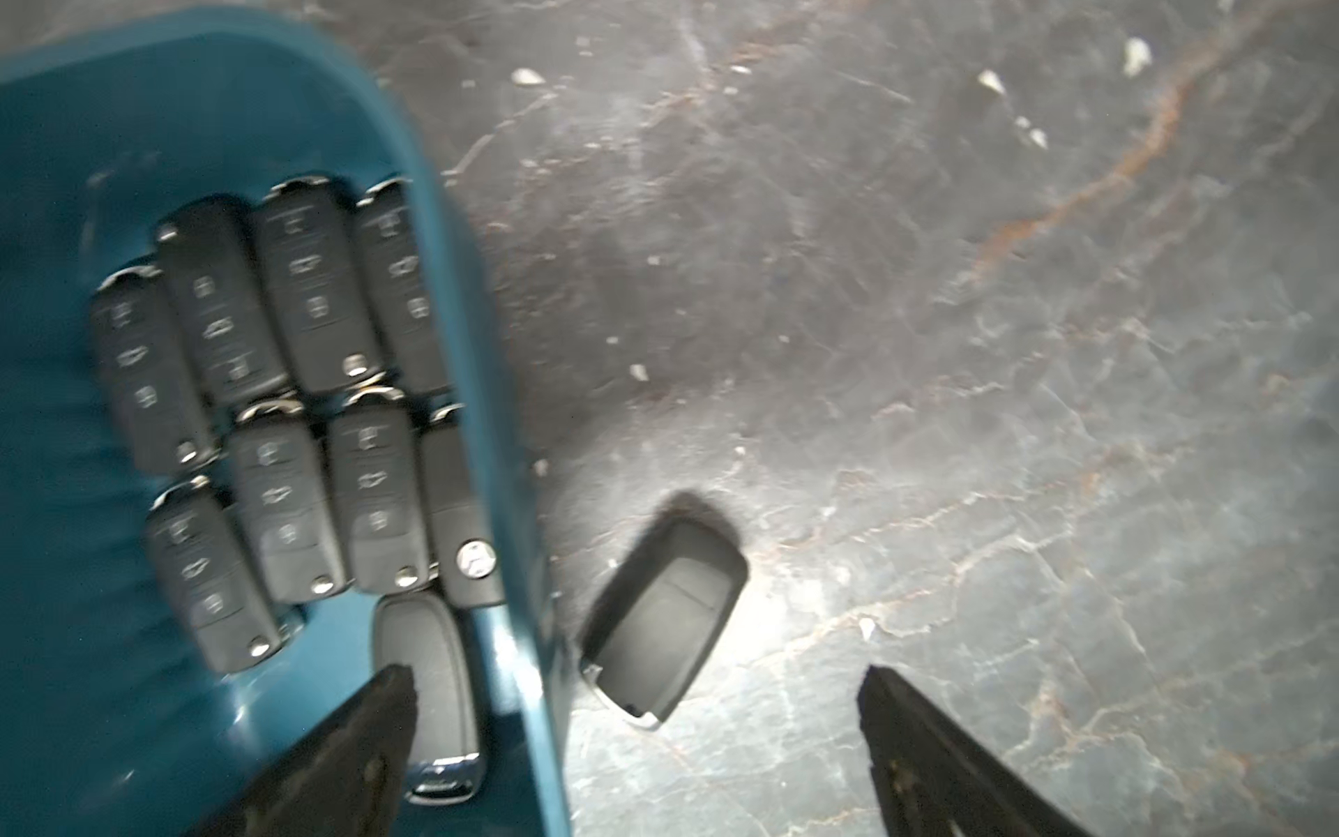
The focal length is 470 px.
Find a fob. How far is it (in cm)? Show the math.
Location: (300, 222)
Endpoints: (268, 297), (356, 276)
Size in the image = √((356 - 268)² + (297 - 276)²) = 90 px
Physical size ≈ 3.1 cm
Distance = focal length · physical size / size in the image = 470 · 3.1 / 90 = 16.2 cm
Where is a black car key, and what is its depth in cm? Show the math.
Location: (146, 376)
Endpoints: (103, 388), (187, 359)
Size in the image = √((187 - 103)² + (388 - 359)²) = 89 px
Physical size ≈ 3.1 cm
Distance = focal length · physical size / size in the image = 470 · 3.1 / 89 = 16.4 cm
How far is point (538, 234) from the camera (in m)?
0.172
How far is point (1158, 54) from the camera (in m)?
0.159
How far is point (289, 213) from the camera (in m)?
0.156
